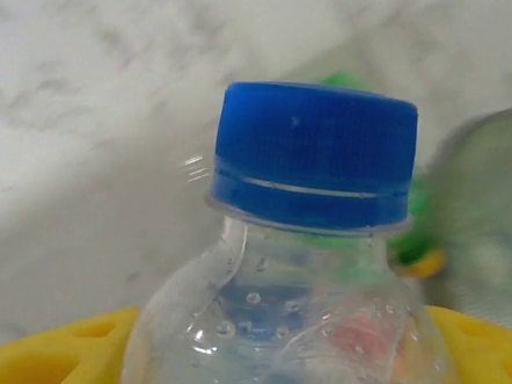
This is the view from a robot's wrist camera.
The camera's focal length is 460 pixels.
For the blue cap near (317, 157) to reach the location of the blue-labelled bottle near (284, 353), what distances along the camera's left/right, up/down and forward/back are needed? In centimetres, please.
0.6 cm left / 3.4 cm down / 0.2 cm forward
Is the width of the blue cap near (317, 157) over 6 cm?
no
